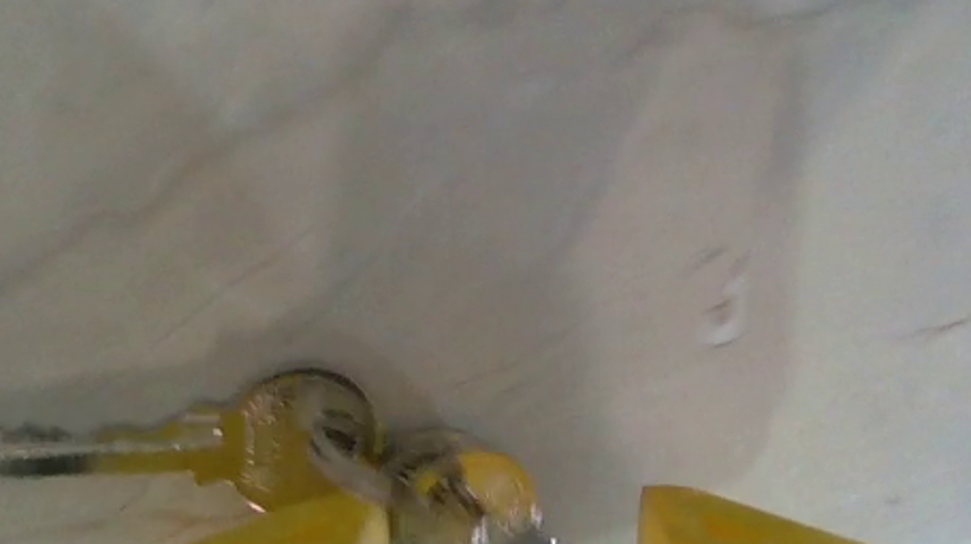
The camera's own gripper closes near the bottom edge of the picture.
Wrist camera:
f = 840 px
Centering the claw on the key located at [455, 502] means moving it 0.6 cm left and 0.6 cm up.
Looking through the camera, the key located at [455, 502] is about 8.9 cm away.
